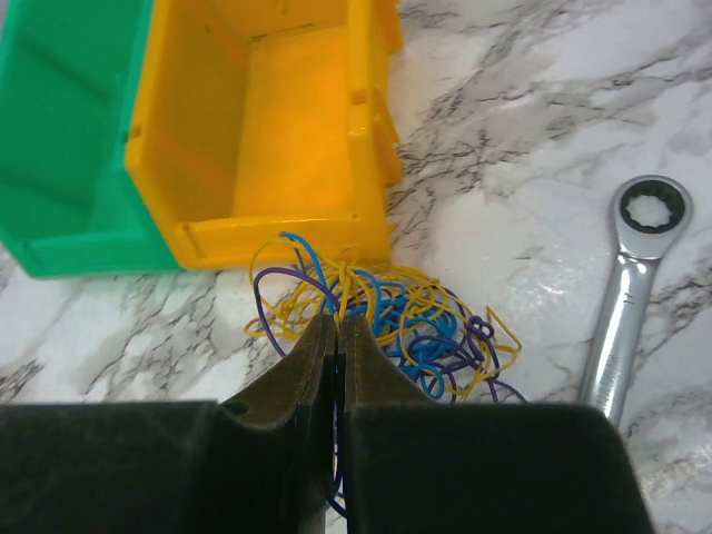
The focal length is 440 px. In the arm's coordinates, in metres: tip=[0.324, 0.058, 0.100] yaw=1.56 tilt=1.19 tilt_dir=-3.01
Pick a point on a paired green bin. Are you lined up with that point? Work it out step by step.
Paired green bin: pixel (75, 217)
Where the gripper would land if lowered straight down: (401, 352)
Error right in the image ~ -0.223 m
Error up in the image ~ 0.100 m
Image right, in the arm's axes = (cos(yaw), sin(yaw)) = (cos(1.56), sin(1.56)) = (0.011, 1.000)
Image up, in the arm's axes = (-sin(yaw), cos(yaw)) = (-1.000, 0.011)
Move = error right * image right + error up * image up = -0.223 * (0.011, 1.000) + 0.100 * (-1.000, 0.011) = (-0.102, -0.222) m
Target = tip + move = (0.324, 0.058) + (-0.102, -0.222) = (0.222, -0.164) m
Distance to move = sqrt((-0.102)**2 + (-0.222)**2) = 0.244 m
Lined up (within 0.02 m)? 0.244 >= 0.02, so no
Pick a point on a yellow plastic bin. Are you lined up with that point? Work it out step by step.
Yellow plastic bin: pixel (263, 136)
Where the gripper would land if lowered straight down: (401, 352)
Error right in the image ~ -0.085 m
Error up in the image ~ 0.141 m
Image right, in the arm's axes = (cos(yaw), sin(yaw)) = (cos(1.56), sin(1.56)) = (0.011, 1.000)
Image up, in the arm's axes = (-sin(yaw), cos(yaw)) = (-1.000, 0.011)
Move = error right * image right + error up * image up = -0.085 * (0.011, 1.000) + 0.141 * (-1.000, 0.011) = (-0.142, -0.083) m
Target = tip + move = (0.324, 0.058) + (-0.142, -0.083) = (0.182, -0.025) m
Distance to move = sqrt((-0.142)**2 + (-0.083)**2) = 0.164 m
Lined up (within 0.02 m)? 0.164 >= 0.02, so no
